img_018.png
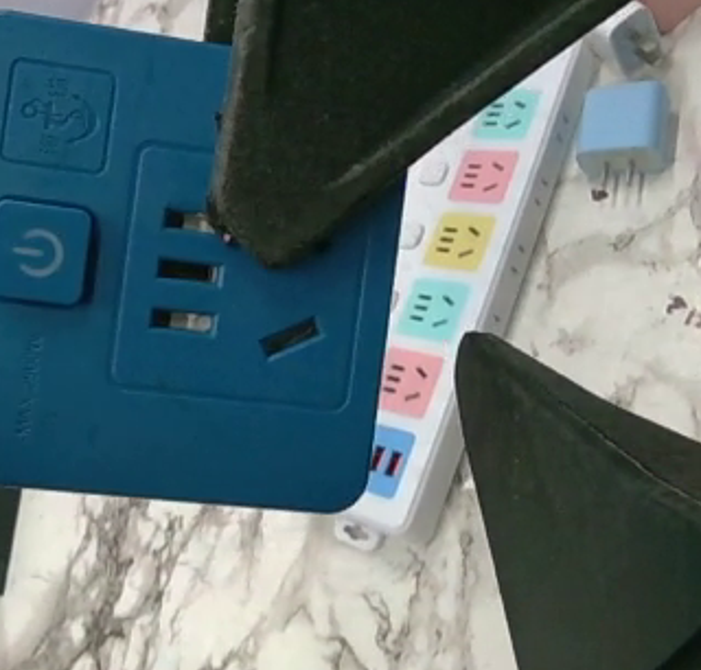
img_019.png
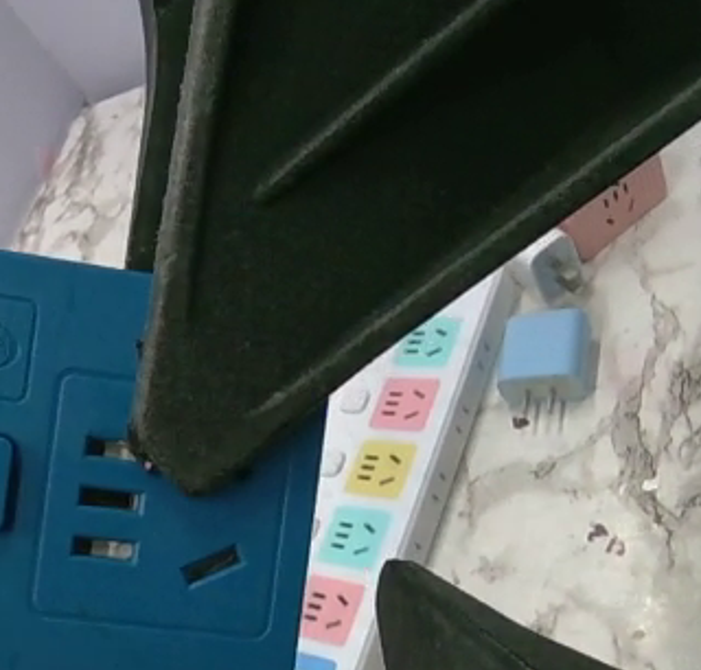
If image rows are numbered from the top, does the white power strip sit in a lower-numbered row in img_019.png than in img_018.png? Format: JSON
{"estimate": "no"}

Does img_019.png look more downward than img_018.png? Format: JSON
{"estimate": "no"}

